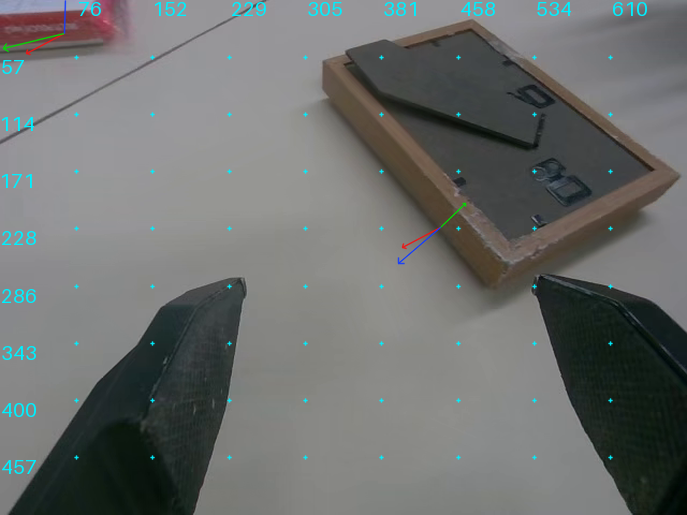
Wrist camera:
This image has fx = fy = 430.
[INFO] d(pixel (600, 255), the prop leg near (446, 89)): 12.1 cm
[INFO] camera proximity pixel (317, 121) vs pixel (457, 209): pixel (457, 209)
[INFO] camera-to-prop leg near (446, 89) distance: 23.6 cm
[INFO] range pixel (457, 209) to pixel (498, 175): 3.4 cm
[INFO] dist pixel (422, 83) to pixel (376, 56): 3.2 cm
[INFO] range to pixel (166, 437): 6.0 cm
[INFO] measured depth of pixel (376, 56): 24.3 cm
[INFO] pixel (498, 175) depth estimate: 20.7 cm
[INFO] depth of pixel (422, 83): 23.6 cm
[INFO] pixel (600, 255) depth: 21.5 cm
